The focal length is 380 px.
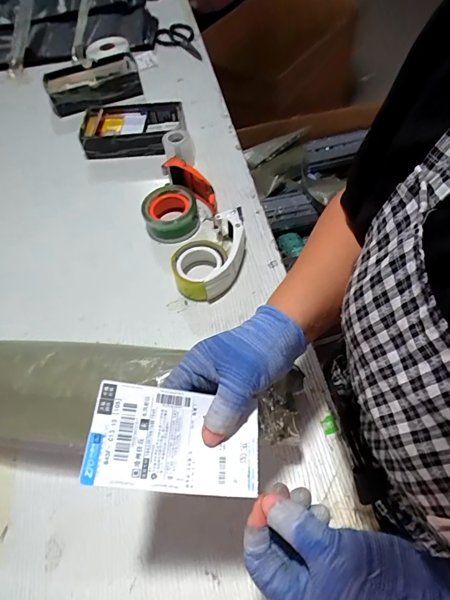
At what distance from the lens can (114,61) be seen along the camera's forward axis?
953 mm

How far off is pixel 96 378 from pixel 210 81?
0.84 meters

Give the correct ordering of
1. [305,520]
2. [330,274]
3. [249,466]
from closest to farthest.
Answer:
[305,520], [249,466], [330,274]

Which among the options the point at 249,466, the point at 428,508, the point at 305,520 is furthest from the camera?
the point at 249,466

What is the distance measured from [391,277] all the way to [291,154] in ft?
3.35

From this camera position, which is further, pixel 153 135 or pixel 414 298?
pixel 153 135

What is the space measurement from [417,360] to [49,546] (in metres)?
0.45

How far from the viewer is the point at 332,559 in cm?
24.5

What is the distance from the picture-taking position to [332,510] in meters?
0.43

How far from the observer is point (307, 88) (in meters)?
1.52

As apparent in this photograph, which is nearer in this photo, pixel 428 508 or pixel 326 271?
pixel 428 508

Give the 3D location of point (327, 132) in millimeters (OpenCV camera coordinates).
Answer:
(329, -536, 1221)

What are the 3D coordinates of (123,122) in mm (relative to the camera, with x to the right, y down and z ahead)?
(-218, -384, 823)

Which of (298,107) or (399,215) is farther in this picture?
(298,107)

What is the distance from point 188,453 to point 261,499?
0.07 meters

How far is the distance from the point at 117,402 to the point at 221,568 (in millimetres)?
252

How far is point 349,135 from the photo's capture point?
1228 mm

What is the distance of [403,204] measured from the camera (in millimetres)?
251

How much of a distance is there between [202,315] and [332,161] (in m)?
0.88

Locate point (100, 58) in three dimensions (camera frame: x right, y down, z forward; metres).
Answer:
(-0.312, -0.604, 0.955)

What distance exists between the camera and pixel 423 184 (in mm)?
230

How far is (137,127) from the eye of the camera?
0.83 m

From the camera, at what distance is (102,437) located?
11.41 inches
